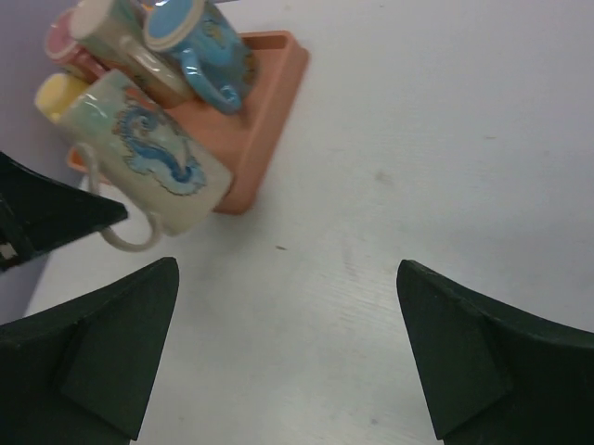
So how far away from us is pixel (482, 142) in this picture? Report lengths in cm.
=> 33.4
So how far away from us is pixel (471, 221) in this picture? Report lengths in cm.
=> 31.8
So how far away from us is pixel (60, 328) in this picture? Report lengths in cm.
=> 7.6
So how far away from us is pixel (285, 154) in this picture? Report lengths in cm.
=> 42.7
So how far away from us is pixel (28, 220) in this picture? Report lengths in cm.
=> 25.9
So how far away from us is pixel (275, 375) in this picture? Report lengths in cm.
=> 35.1
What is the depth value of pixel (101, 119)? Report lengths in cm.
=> 29.0
